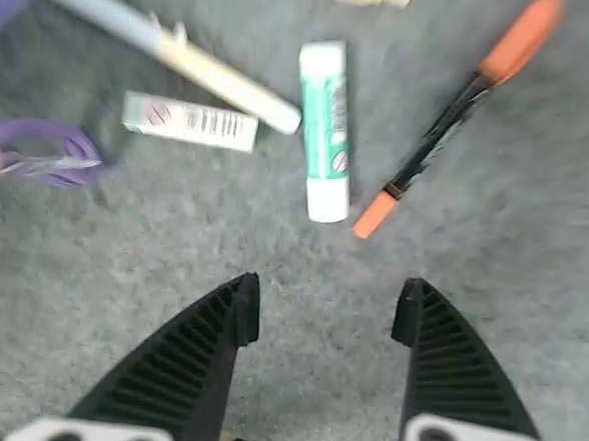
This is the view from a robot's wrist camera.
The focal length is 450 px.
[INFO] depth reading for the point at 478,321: 25.0 centimetres
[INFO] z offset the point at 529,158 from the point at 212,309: 11.2 centimetres
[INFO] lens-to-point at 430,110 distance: 22.4 centimetres
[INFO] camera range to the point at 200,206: 23.5 centimetres
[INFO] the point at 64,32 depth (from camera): 21.5 centimetres
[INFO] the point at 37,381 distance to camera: 26.3 centimetres
